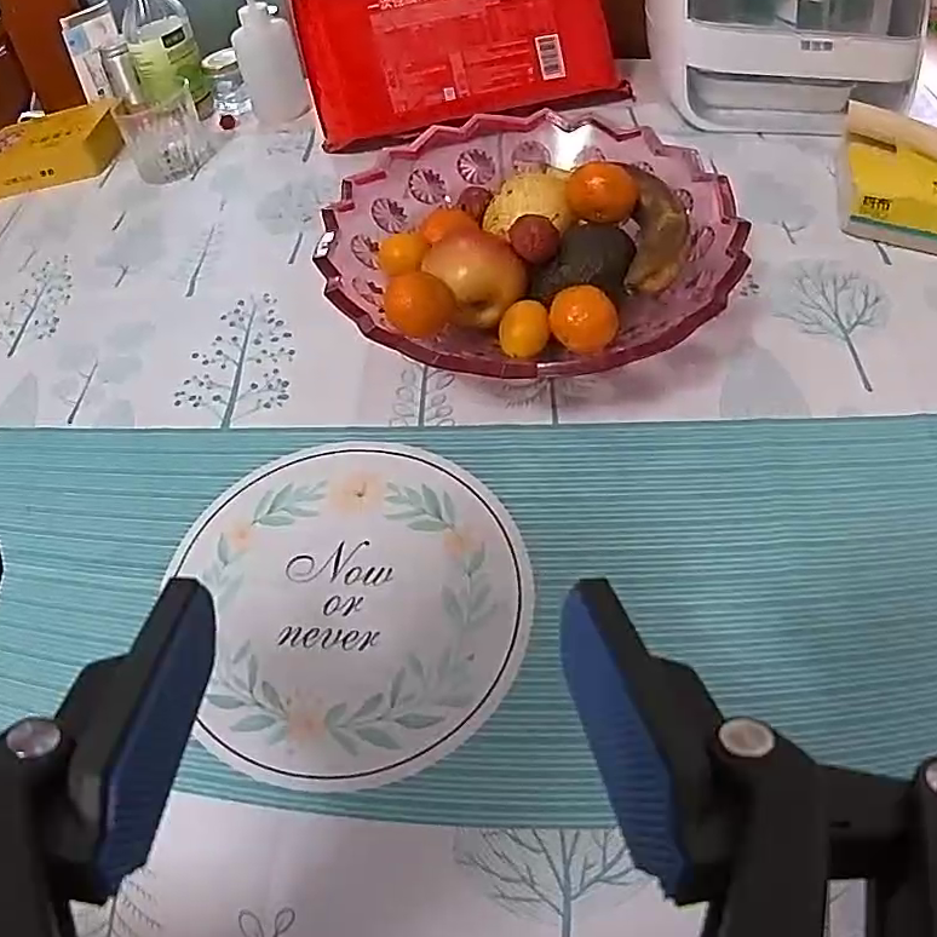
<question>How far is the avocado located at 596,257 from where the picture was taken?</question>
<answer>Around 44 cm</answer>
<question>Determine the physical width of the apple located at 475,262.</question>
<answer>Around 5 cm</answer>
